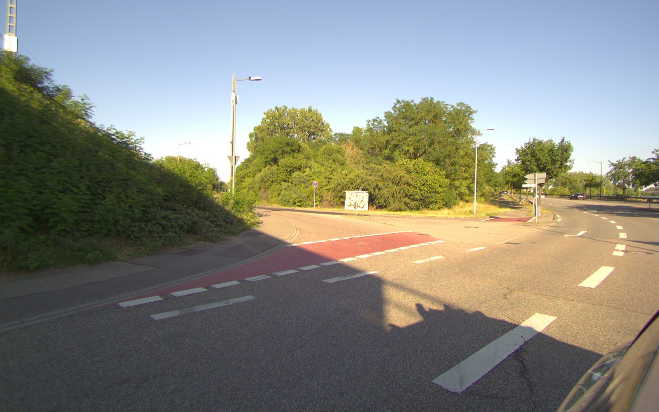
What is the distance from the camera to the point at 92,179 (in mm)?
8674

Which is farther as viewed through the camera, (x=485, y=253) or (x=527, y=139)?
(x=527, y=139)

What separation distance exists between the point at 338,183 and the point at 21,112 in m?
32.0

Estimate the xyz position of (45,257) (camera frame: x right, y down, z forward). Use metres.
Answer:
(-5.37, 1.03, 6.54)

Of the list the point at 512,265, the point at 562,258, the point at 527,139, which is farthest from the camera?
the point at 527,139

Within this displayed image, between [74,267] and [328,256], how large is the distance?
5432 millimetres

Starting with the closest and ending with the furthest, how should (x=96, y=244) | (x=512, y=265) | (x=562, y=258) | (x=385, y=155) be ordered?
(x=96, y=244) < (x=512, y=265) < (x=562, y=258) < (x=385, y=155)

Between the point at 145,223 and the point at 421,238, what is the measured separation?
9.31 metres

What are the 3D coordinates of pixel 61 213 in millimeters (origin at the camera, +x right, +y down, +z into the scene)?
(-5407, 231, 6980)

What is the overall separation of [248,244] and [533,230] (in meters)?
14.3

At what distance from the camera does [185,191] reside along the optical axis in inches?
497

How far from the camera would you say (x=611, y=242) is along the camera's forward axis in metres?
12.6

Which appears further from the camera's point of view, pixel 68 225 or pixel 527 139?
pixel 527 139

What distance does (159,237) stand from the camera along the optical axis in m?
8.99

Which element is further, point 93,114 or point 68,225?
point 93,114

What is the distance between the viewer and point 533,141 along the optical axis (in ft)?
130

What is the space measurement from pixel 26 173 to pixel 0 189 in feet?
3.50

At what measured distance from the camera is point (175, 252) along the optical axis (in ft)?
28.8

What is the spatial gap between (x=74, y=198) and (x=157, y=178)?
472 centimetres

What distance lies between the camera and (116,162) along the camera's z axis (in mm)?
9863

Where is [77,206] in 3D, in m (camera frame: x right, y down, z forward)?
(-5.59, 0.10, 7.69)

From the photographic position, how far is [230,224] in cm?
1269

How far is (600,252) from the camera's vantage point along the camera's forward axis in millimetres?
10325
